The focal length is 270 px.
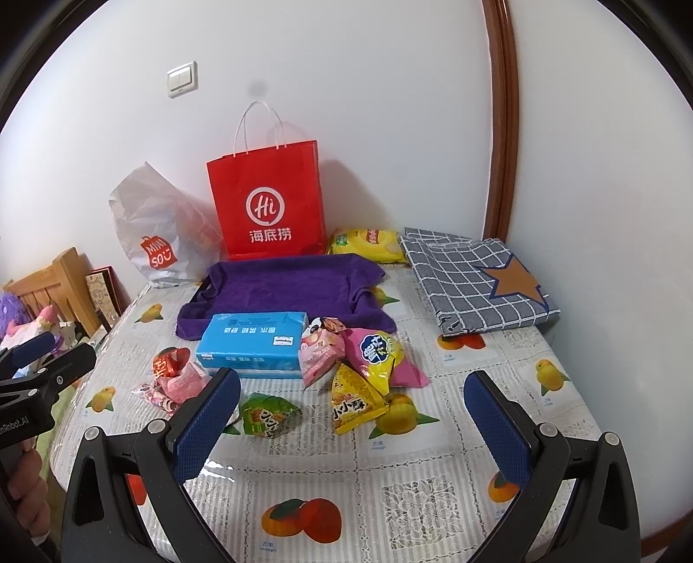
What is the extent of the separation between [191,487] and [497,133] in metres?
0.907

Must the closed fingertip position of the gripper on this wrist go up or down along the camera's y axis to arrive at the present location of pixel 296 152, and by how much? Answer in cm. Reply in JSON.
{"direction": "up", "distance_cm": 30.4}

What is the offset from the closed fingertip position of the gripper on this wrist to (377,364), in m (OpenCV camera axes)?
(0.029, 0.046, 0.180)

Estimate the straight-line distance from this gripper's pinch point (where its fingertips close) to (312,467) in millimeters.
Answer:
200

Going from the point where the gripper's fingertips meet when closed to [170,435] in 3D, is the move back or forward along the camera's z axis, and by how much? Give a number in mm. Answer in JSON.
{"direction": "back", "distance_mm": 71}

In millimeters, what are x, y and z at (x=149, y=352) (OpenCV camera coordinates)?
(-382, 109, 388)

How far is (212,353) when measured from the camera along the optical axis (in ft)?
1.058

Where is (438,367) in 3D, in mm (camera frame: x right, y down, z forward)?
(124, 104, 359)

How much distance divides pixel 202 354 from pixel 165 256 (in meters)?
0.344

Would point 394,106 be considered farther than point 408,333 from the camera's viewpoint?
Yes

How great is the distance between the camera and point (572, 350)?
0.386 m

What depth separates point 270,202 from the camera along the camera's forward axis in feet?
1.656

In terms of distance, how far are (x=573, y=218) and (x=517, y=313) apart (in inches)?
9.01

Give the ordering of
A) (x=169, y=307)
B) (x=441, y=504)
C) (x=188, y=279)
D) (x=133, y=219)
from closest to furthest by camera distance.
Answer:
1. (x=441, y=504)
2. (x=133, y=219)
3. (x=169, y=307)
4. (x=188, y=279)

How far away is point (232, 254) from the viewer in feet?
1.887

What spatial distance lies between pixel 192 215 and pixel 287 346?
16.84 inches

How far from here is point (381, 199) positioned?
0.642 metres

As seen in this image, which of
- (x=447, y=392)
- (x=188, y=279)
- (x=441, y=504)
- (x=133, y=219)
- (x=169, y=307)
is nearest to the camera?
(x=441, y=504)

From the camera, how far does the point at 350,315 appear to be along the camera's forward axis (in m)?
0.408

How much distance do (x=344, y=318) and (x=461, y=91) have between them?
0.616 m

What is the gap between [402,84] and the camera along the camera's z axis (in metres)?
0.476

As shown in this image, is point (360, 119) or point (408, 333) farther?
point (360, 119)

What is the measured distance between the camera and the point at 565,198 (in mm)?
378

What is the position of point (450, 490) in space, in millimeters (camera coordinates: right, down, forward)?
(106, 211, 216)

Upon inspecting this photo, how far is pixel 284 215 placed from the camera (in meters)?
0.522

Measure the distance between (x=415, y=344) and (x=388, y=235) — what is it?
318 mm

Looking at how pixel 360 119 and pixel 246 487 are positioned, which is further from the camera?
pixel 360 119
